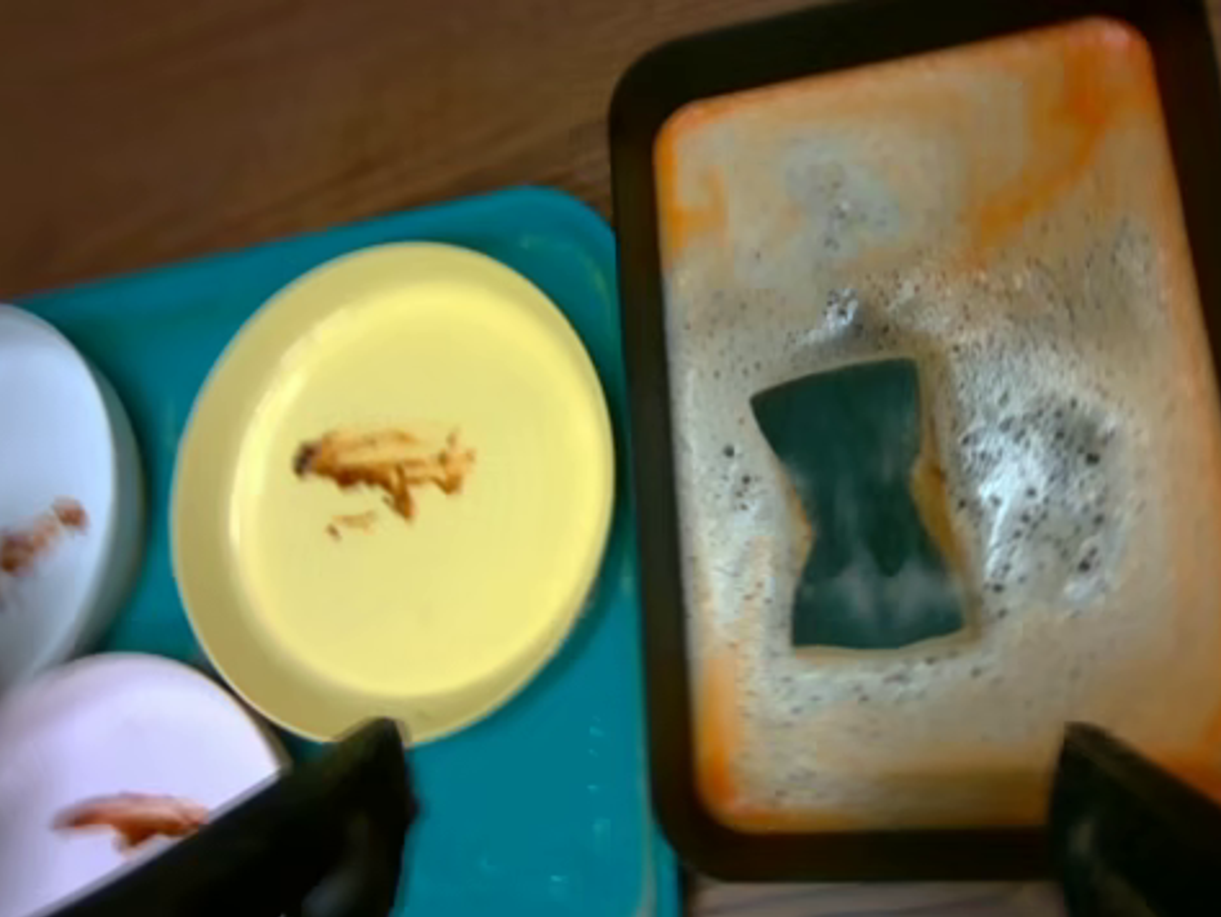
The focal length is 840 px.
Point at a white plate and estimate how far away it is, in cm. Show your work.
Pixel: (21, 439)
Edges: (25, 315), (25, 678)
Size in the image = 678 - 315 = 363 px
True size ≈ 15.8 cm
Depth = focal length · true size / size in the image = 840 · 15.8 / 363 = 36.6 cm
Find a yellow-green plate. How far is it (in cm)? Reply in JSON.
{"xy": [382, 614], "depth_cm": 32.1}
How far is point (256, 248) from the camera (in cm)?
35.4
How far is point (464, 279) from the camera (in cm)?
32.6
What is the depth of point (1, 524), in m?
0.375
